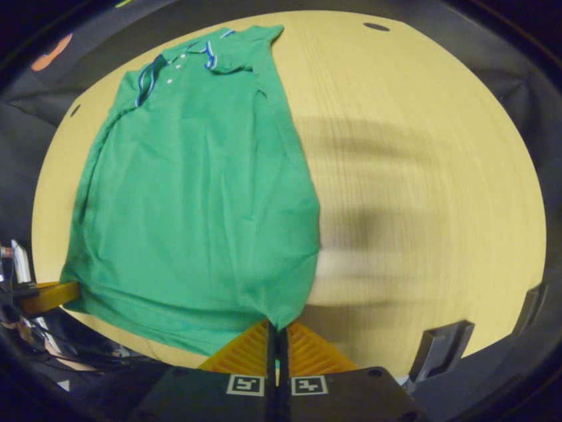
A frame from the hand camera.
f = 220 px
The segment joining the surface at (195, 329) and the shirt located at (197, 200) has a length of 14.1 cm.
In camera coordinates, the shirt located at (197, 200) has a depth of 18.6 cm.
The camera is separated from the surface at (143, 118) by 22.5 cm.
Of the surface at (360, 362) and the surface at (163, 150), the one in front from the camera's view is the surface at (360, 362).
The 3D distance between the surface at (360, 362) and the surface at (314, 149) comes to 23.3 cm.
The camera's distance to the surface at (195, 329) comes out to 16.2 cm.
